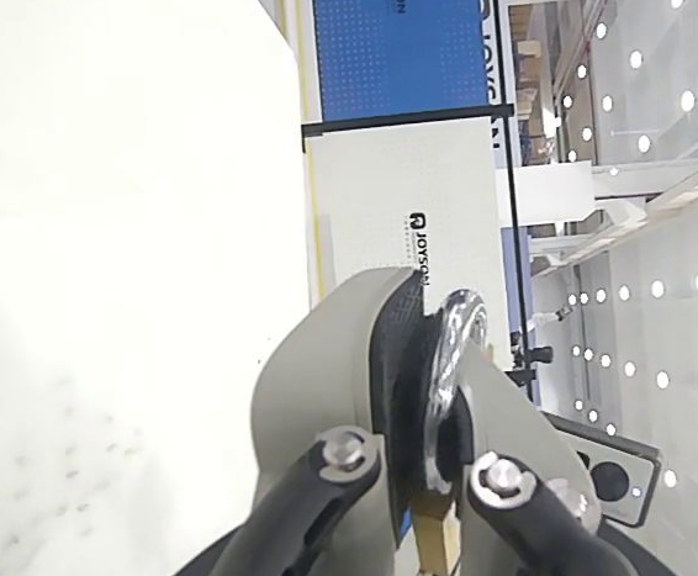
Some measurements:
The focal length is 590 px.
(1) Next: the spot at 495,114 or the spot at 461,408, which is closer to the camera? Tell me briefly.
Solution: Closer: the spot at 461,408
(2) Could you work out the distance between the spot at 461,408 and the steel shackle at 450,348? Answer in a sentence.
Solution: The distance is about 12 mm.
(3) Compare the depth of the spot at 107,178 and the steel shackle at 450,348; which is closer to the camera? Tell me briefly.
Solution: Looks like the steel shackle at 450,348.
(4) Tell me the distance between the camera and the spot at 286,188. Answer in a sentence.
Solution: I'd say 623 mm.
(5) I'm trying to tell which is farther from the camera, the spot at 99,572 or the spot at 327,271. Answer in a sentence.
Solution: I think the spot at 327,271.
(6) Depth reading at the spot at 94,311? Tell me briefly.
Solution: Maybe 294 mm.
